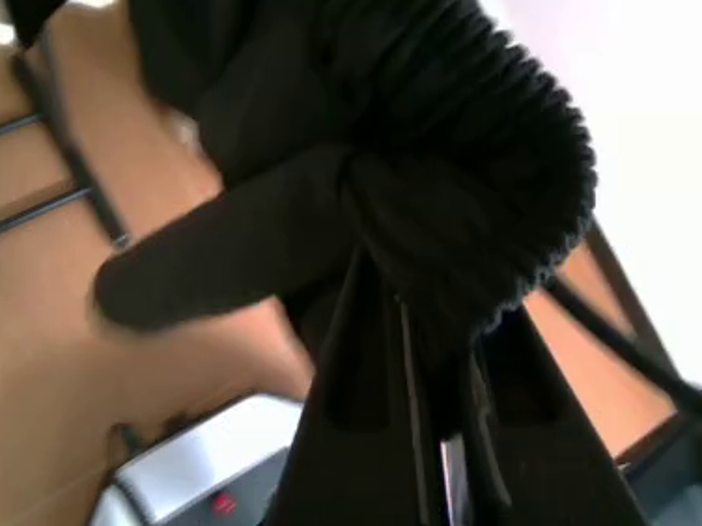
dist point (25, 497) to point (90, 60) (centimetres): 85
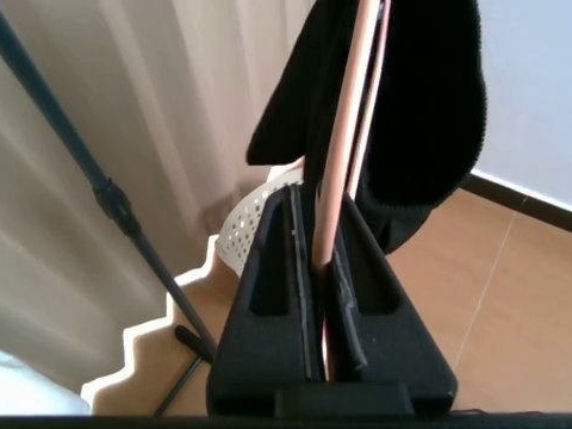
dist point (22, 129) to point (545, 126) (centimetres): 132
